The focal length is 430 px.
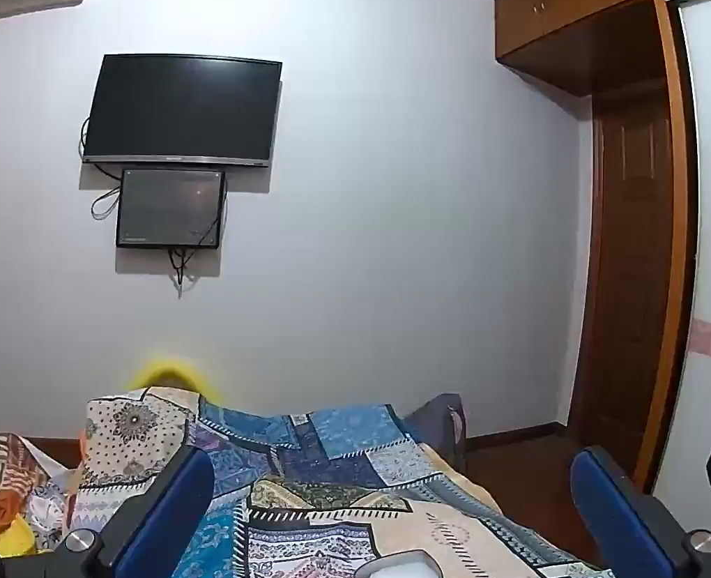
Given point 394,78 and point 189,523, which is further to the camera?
point 394,78

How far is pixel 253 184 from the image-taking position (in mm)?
1592

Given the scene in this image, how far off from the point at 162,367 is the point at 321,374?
2.142ft

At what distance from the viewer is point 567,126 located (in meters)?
2.114

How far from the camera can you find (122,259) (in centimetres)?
144.2

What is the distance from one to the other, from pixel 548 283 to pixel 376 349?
1.036 m

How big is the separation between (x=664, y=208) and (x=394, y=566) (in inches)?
78.87

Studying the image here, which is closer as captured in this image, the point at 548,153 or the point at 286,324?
the point at 286,324

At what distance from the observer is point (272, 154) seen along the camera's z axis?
155.7 centimetres

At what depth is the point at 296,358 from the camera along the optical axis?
5.571 feet

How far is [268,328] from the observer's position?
165.4 centimetres

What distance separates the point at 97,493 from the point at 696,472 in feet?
5.026

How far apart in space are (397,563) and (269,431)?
64.3 centimetres

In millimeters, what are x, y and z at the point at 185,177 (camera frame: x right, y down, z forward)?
(-615, -409, 1431)

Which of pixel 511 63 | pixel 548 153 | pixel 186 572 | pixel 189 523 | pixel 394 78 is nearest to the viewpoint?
pixel 189 523

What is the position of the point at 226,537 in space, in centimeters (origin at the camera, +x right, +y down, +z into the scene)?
(-16.4, 29.6, 44.0)

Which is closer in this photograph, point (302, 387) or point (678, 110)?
point (678, 110)

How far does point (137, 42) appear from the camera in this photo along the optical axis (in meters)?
1.364

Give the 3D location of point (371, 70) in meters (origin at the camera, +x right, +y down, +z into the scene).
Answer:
(0.051, -0.959, 1.708)

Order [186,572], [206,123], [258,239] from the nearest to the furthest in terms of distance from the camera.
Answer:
[186,572] → [206,123] → [258,239]

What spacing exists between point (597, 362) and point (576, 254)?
0.618 metres

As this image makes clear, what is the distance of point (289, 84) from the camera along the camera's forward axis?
5.245 ft

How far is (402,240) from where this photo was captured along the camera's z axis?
1.817 metres
